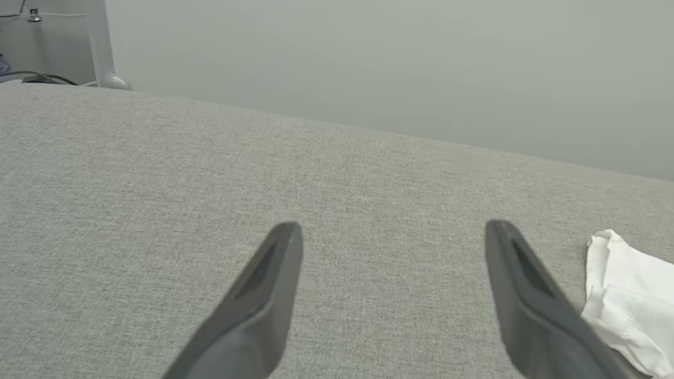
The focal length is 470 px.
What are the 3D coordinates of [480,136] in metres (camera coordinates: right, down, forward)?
(0.207, -0.077, 0.659)

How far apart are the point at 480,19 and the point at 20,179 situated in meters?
0.502

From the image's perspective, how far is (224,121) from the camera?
398mm

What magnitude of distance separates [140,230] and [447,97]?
47.0 centimetres

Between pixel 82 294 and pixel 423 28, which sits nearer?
pixel 82 294

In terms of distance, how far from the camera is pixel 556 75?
0.595 metres

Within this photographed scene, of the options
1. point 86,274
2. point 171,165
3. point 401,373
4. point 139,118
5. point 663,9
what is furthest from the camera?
point 663,9

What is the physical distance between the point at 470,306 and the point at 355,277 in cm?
6.6

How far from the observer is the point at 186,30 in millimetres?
628

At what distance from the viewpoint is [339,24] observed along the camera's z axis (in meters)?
0.594

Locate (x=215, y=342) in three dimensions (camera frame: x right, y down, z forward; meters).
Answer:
(-0.019, 0.024, 0.073)

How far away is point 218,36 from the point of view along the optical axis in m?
0.626

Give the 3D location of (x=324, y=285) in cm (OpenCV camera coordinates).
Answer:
(-0.6, 5.2, 25.2)

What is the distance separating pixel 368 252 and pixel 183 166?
0.467 feet

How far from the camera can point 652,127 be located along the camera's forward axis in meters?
0.619

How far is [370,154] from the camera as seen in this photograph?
376 millimetres

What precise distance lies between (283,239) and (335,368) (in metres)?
0.138

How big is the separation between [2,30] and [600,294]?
5.283ft

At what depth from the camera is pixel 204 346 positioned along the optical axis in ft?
0.238

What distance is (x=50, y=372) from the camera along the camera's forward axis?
20.0cm

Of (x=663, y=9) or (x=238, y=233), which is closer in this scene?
(x=238, y=233)

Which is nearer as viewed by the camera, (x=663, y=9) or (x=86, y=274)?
(x=86, y=274)

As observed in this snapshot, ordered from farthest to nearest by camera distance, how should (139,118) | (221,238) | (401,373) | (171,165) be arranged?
(139,118) > (171,165) > (221,238) > (401,373)
